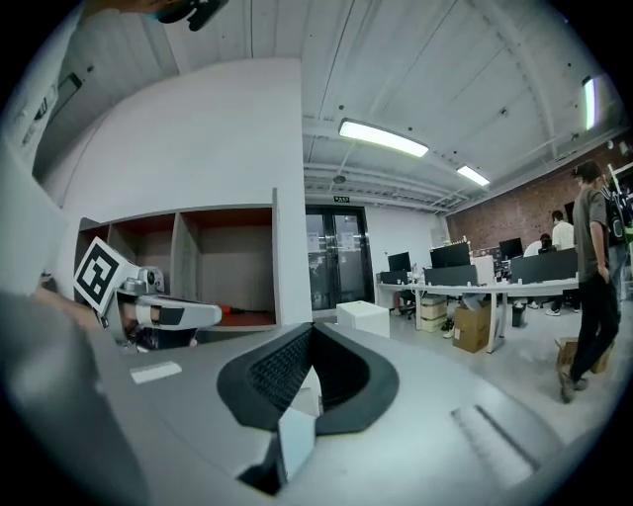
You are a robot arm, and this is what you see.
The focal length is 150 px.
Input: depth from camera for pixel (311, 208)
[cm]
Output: Estimated at 347.0 cm.
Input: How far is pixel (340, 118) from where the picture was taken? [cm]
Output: Looks like 145.0 cm.
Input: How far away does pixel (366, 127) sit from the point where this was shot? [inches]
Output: 46.8 in from the camera.
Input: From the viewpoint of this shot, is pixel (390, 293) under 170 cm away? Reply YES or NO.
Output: NO
